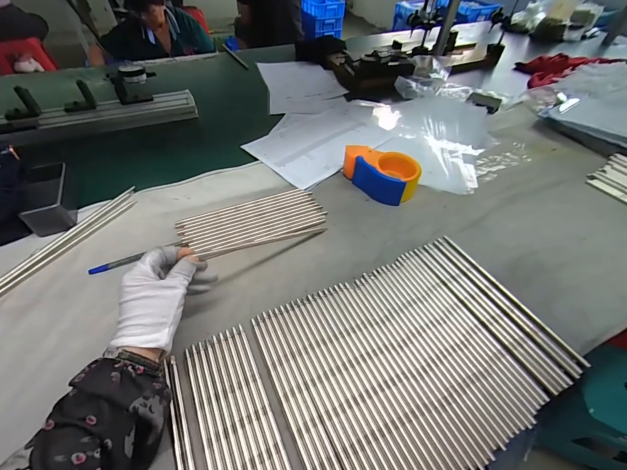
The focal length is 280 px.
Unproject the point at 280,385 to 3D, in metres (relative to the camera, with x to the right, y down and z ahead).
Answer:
(-0.036, 0.164, 0.309)

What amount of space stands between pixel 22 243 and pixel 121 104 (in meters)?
0.412

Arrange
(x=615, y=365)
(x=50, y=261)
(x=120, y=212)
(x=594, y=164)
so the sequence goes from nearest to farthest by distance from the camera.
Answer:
(x=50, y=261) → (x=120, y=212) → (x=594, y=164) → (x=615, y=365)

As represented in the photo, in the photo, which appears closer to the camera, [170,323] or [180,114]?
[170,323]

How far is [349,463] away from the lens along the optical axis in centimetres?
26.6

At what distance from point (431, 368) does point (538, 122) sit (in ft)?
2.462

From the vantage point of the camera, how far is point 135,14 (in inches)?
59.40

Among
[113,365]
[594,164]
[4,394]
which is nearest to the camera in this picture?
[113,365]

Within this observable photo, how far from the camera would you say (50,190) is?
43.9 centimetres

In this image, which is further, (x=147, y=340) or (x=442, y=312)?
(x=442, y=312)

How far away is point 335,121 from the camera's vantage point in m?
0.719

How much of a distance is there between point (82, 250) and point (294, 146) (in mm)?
428

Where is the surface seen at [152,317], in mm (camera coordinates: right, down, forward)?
(-151, 77, 266)

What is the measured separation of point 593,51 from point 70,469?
2.095m

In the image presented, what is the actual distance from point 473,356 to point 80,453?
38.1 centimetres

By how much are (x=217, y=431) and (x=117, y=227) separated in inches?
13.99

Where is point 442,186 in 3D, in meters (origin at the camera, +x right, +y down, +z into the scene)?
(0.250, -0.094, 0.549)

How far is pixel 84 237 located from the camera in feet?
1.459

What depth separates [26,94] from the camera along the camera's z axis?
2.013 feet

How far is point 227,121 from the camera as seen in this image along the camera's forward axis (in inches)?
31.83

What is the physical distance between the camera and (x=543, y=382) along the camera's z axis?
1.046ft

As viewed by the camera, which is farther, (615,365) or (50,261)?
(615,365)

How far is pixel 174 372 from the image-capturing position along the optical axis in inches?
12.48
